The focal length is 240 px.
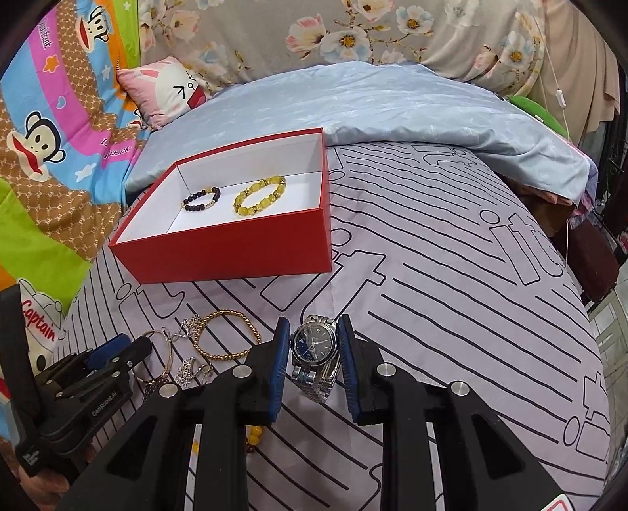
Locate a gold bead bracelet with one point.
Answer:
(228, 335)

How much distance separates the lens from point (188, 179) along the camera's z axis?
0.338 metres

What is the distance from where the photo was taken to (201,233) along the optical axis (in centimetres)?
17.8

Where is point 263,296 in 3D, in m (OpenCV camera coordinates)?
(-0.043, 0.035, 0.205)

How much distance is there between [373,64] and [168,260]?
3.848 ft

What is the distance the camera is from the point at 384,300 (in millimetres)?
186

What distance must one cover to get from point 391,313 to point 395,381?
4.44 inches

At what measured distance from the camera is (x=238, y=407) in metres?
0.062

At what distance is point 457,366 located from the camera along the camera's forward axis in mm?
138

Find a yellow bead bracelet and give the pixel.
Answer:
(259, 194)

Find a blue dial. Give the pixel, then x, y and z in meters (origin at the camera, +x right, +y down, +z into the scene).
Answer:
(314, 346), at (0.000, 0.044, 0.112)

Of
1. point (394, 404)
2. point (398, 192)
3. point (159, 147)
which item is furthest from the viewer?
point (159, 147)

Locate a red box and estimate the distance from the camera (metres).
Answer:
(233,251), 0.193 metres

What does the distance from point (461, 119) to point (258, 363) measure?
21.71 inches

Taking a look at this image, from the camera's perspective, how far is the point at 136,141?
0.530 metres

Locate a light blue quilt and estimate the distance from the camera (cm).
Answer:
(392, 104), 43.9 cm

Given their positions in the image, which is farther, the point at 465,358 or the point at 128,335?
the point at 128,335

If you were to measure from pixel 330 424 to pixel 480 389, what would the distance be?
4.22 inches

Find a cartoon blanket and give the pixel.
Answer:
(47, 128)

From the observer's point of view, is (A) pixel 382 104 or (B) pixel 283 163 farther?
(A) pixel 382 104

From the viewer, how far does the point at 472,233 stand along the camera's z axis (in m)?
0.214

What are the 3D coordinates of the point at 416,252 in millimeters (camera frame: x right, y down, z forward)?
(94, -4, 212)

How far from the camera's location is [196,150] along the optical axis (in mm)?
408
